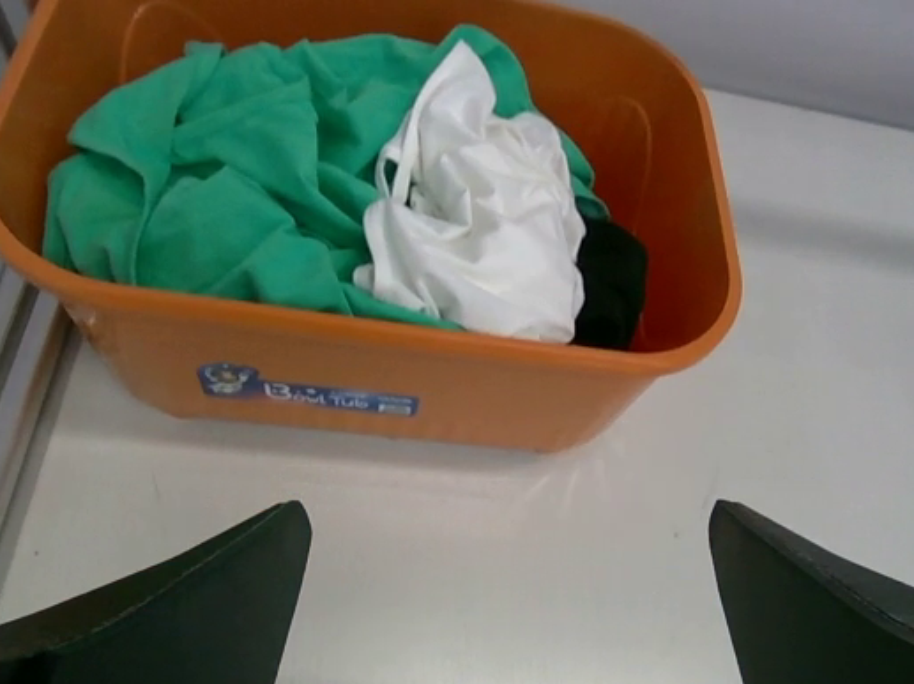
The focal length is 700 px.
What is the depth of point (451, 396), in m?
0.389
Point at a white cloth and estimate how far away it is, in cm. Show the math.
Position in the image: (472, 230)
Edge pixels: (377, 164), (576, 212)
Size in pixels = sqrt((576 - 377)**2 + (212 - 164)**2) = 205 px
True size ~ 11.3 cm
Depth = focal length * true size / size in pixels = 700 * 11.3 / 205 = 38.6 cm
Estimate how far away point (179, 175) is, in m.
0.352
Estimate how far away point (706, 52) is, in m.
0.731
